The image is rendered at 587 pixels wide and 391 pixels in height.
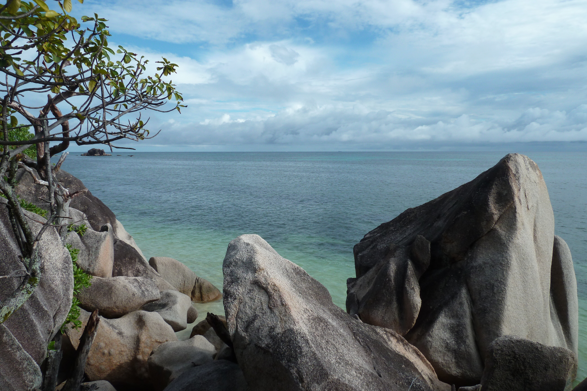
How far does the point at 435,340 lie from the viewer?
680cm

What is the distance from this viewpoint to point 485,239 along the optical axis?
6965 millimetres

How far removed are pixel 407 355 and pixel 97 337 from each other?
19.1 feet

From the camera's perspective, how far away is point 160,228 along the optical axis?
24.8 m

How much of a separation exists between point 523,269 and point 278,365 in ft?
16.2

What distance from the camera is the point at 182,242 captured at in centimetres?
2152

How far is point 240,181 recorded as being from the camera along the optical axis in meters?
59.7

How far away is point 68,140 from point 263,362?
3.24 metres

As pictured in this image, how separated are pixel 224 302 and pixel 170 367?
257cm

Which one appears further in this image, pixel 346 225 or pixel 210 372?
pixel 346 225

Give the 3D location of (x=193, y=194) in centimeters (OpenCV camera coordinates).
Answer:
(-1093, -11, 4194)

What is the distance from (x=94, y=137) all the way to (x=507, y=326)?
695 centimetres

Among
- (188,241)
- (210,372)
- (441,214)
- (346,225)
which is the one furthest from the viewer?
(346,225)

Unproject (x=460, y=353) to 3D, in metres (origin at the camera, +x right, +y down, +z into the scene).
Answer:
(2.93, 2.78, 6.76)

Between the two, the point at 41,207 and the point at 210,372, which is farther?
the point at 41,207

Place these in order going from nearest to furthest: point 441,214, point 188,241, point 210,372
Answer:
point 210,372
point 441,214
point 188,241

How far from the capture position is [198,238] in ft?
72.8

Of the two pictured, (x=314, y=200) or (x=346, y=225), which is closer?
(x=346, y=225)

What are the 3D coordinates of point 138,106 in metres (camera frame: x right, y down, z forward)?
(-2.22, -1.28, 5.50)

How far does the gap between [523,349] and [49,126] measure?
21.5 ft

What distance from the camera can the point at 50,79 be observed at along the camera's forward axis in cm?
471

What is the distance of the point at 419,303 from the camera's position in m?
7.05

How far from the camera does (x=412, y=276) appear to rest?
7.26m
